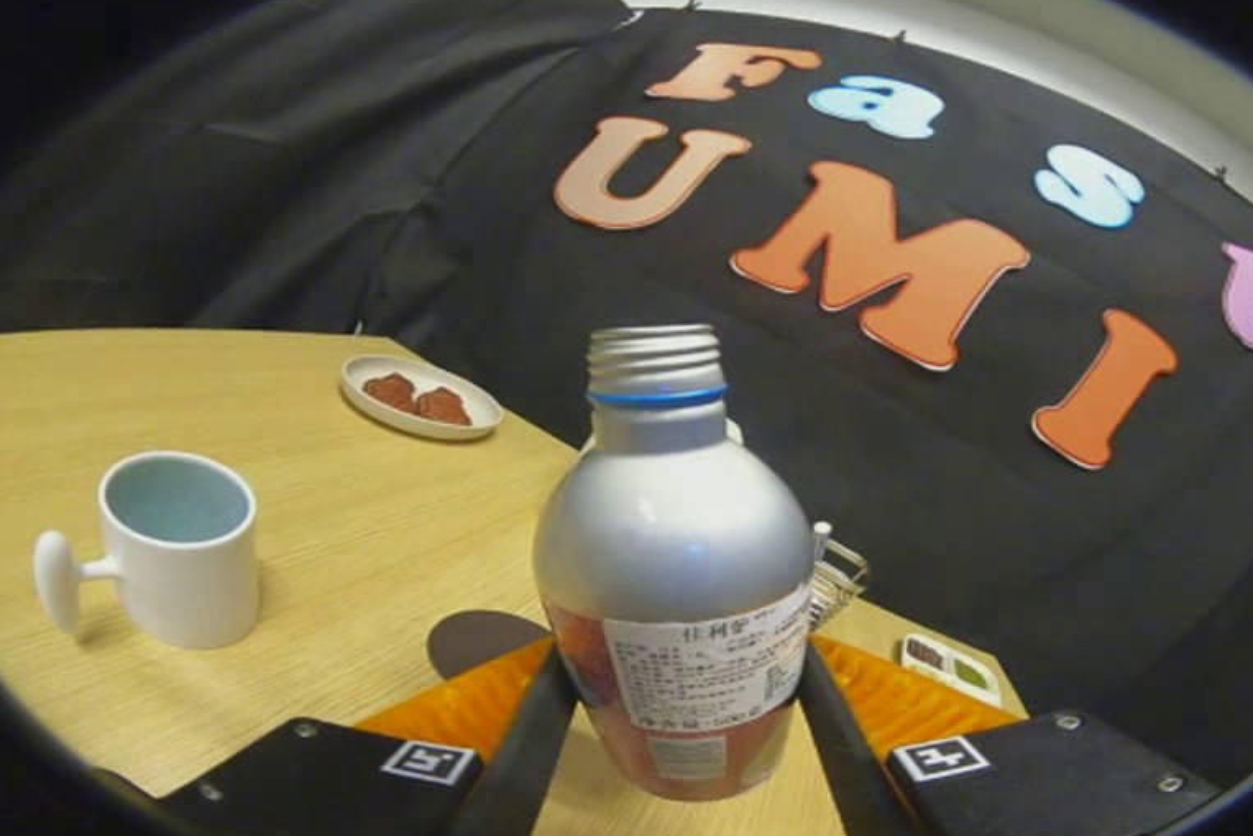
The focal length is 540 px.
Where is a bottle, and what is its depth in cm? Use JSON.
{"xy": [675, 557], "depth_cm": 9.6}
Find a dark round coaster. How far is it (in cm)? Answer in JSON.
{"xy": [478, 636], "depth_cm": 31.4}
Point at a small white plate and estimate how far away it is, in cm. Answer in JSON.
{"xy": [375, 365], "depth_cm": 58.3}
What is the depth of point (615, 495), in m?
0.10
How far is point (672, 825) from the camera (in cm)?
23.1
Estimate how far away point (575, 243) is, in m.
0.81
